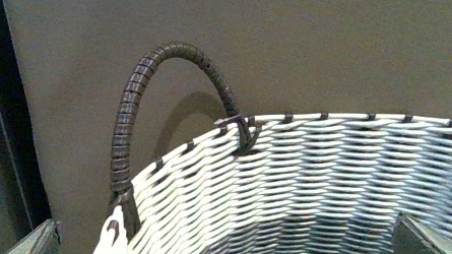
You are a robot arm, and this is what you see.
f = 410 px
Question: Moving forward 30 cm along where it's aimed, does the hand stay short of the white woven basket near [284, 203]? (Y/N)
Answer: N.

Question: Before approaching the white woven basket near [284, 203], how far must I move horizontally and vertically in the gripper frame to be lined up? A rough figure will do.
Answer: 9 cm to the right / 19 cm down.

